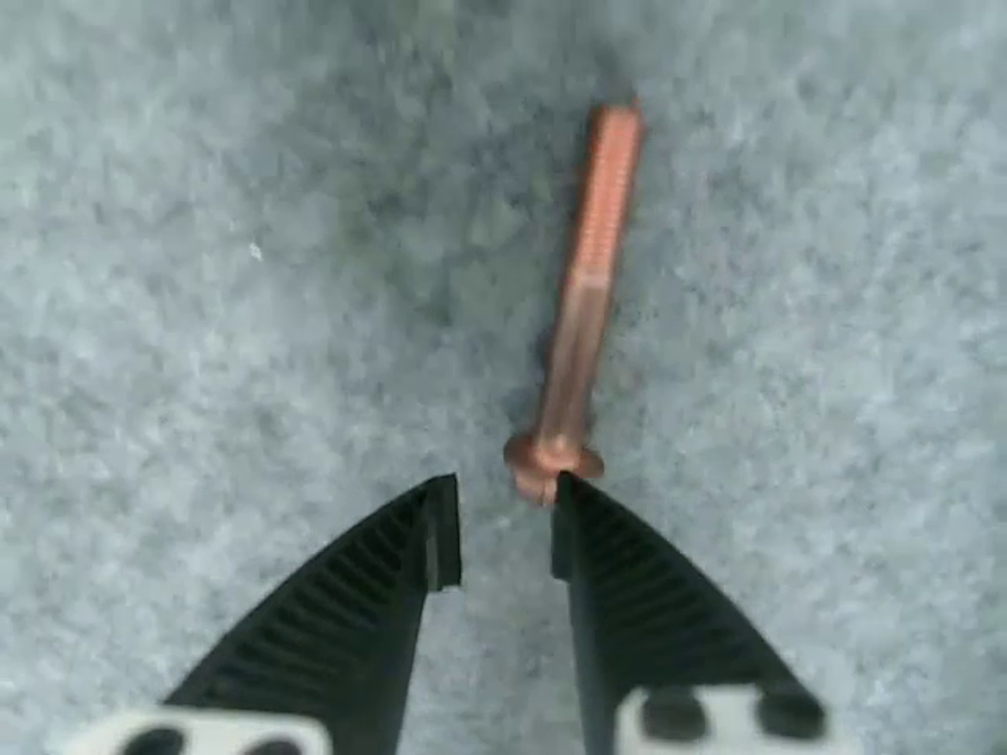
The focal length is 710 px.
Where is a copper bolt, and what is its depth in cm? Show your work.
Position in the image: (576, 298)
Edge pixels: (548, 501), (595, 109)
Span in the image = √((595 − 548)² + (501 − 109)²) = 395 px
Actual span ≈ 7.5 cm
Depth = focal length × actual span / span in the image = 710 × 7.5 / 395 = 13.5 cm
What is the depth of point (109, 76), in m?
0.125
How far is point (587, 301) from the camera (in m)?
0.132
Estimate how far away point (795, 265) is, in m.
0.139
